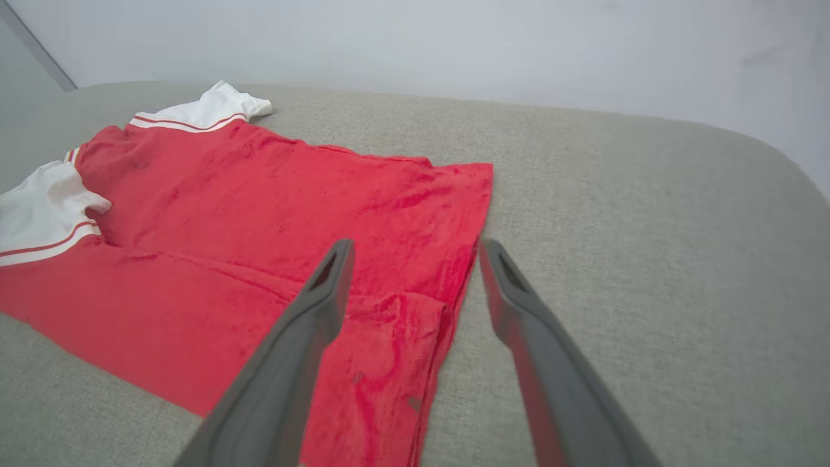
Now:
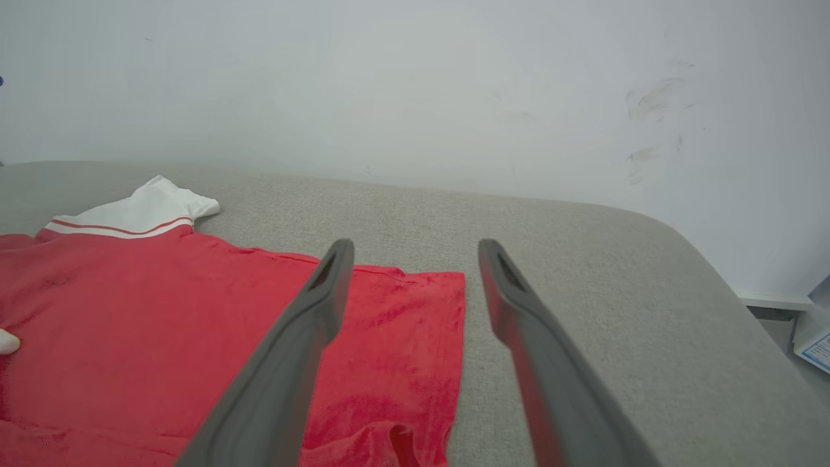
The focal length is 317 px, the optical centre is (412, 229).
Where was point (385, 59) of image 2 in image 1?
out of view
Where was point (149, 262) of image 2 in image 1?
[211, 155]
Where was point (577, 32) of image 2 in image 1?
out of view
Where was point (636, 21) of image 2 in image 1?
out of view
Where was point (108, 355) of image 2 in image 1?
[176, 234]
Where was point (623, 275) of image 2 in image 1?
[710, 209]
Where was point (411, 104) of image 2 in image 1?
out of view
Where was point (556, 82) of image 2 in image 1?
out of view
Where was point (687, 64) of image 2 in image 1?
out of view
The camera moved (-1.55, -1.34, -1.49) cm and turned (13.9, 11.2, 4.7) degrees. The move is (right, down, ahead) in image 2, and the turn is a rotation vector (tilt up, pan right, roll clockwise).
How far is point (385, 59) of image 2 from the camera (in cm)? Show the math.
Match in image 1: out of view, so can't triangulate
Depth ≈ 49.4 cm
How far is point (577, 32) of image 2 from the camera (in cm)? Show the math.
Match in image 1: out of view, so can't triangulate
Depth ≈ 43.6 cm
